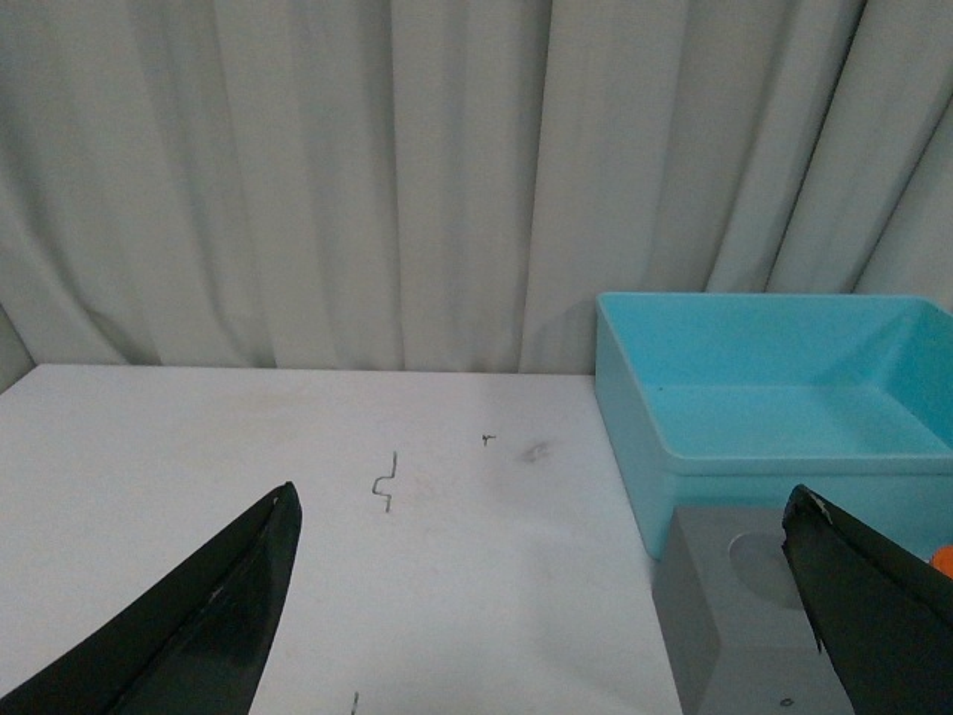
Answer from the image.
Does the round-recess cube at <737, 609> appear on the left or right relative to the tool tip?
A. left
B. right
B
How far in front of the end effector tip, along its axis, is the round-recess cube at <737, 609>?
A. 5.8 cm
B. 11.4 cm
B
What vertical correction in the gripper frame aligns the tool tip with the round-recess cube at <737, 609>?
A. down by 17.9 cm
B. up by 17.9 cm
A
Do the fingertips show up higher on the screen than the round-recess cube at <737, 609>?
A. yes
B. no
A
